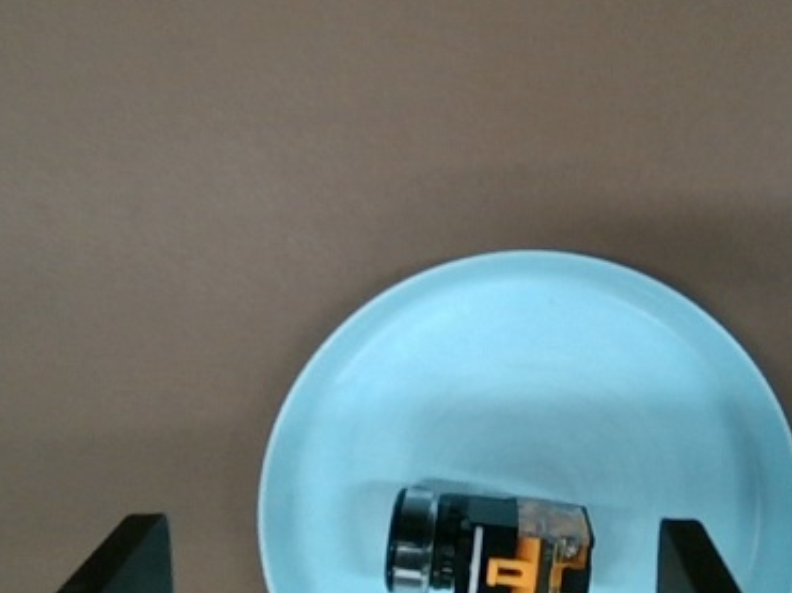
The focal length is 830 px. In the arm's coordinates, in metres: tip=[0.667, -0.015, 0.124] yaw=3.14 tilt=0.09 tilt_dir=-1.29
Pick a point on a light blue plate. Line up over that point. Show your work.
Light blue plate: pixel (417, 393)
Where the gripper would land: (448, 425)
Gap right in the picture ≈ -0.011 m
Gap up in the picture ≈ 0.012 m
Picture right, in the arm's axes = (cos(yaw), sin(yaw)) = (cos(3.14), sin(3.14)) = (-1.000, 0.002)
Picture up, in the arm's axes = (-sin(yaw), cos(yaw)) = (-0.002, -1.000)
Move = gap right × picture right + gap up × picture up = -0.011 × (-1.000, 0.002) + 0.012 × (-0.002, -1.000) = (0.011, -0.012) m
New position = tip + move = (0.667, -0.015) + (0.011, -0.012) = (0.678, -0.027) m
Distance to move = √(0.011² + (-0.012)²) = 0.016 m
Lined up before moving (within 0.02 m)? 0.016 < 0.02, so yes
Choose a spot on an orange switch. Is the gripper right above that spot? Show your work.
Orange switch: pixel (489, 553)
Where the gripper would land: (448, 425)
Gap right in the picture ≈ 0.014 m
Gap up in the picture ≈ -0.035 m
Picture right, in the arm's axes = (cos(yaw), sin(yaw)) = (cos(3.14), sin(3.14)) = (-1.000, 0.002)
Picture up, in the arm's axes = (-sin(yaw), cos(yaw)) = (-0.002, -1.000)
Move = gap right × picture right + gap up × picture up = 0.014 × (-1.000, 0.002) + (-0.035) × (-0.002, -1.000) = (-0.014, 0.035) m
New position = tip + move = (0.667, -0.015) + (-0.014, 0.035) = (0.653, 0.020) m
Distance to move = √((-0.014)² + 0.035²) = 0.038 m
Lined up (within 0.02 m)? 0.038 ≥ 0.02, so no
